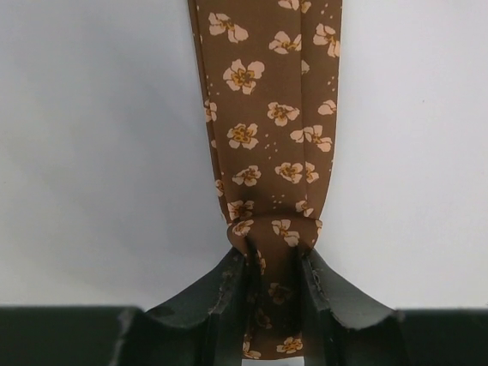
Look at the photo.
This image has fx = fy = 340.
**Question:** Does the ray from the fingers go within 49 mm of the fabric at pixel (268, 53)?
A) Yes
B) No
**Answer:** B) No

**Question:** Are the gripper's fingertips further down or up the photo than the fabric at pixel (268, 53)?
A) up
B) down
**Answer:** B) down

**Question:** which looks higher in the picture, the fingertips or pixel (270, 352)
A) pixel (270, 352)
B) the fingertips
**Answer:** B) the fingertips

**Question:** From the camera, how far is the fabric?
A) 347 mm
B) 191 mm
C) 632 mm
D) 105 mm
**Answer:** D) 105 mm

